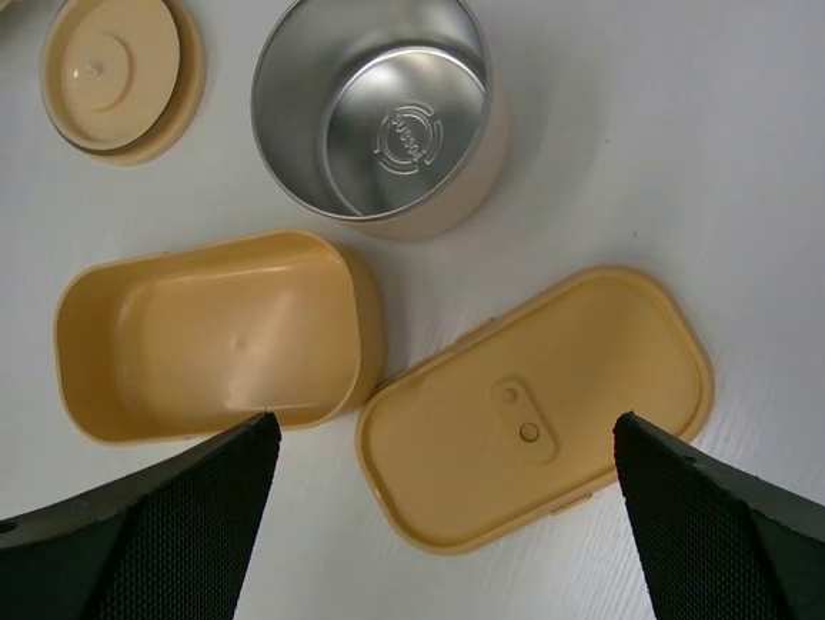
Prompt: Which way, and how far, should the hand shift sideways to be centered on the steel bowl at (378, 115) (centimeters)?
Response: Left: 3.8 centimeters.

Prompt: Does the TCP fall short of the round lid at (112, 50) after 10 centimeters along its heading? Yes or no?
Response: Yes.

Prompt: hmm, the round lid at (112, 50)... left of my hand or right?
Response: Left.

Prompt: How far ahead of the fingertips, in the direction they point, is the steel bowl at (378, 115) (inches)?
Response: 8.4 inches.

